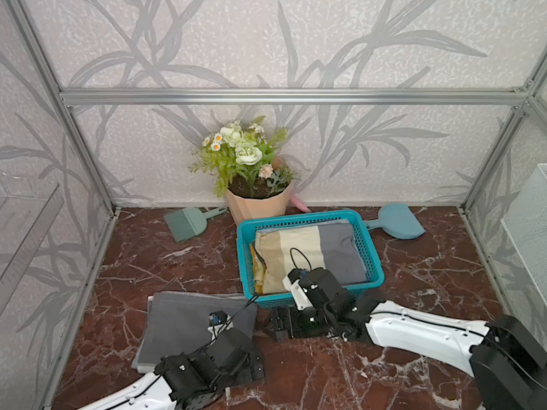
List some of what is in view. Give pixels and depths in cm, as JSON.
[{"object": "pink handle object", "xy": [294, 199], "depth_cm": 123.5}]
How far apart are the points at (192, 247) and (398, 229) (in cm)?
63.3
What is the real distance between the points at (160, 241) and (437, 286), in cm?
81.2
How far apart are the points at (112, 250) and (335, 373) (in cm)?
72.6
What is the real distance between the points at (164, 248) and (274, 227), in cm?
34.0
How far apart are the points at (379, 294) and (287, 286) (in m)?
0.348
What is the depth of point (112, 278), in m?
1.060
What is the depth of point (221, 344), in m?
0.629
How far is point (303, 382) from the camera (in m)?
0.874
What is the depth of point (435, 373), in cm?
89.1
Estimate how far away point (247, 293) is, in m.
0.907
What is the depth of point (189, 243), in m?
1.141
